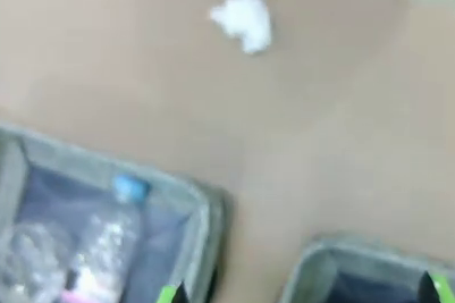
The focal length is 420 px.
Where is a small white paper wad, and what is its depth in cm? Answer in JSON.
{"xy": [242, 19], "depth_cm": 40.9}
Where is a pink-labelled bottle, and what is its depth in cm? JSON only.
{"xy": [100, 263], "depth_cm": 37.3}
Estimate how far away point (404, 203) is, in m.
0.401
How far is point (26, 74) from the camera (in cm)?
45.7
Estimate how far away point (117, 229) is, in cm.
38.2
